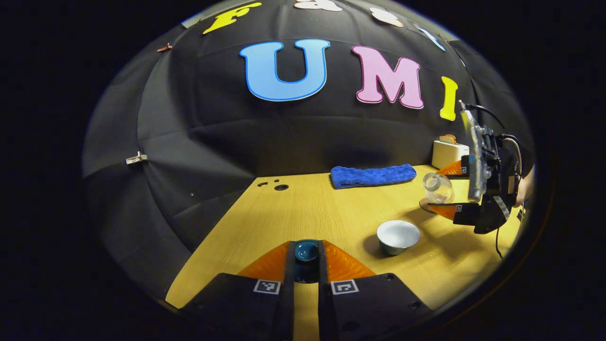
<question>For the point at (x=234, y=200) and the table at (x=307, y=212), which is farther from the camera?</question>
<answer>point at (x=234, y=200)</answer>
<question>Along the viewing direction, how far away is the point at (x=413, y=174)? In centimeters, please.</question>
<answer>46.8</answer>
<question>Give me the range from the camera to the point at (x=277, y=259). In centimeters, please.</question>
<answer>10.4</answer>
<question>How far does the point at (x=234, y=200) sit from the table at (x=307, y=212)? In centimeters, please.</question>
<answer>41.4</answer>
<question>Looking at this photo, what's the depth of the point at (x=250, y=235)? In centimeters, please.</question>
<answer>28.7</answer>
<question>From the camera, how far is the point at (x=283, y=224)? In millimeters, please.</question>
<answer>329</answer>
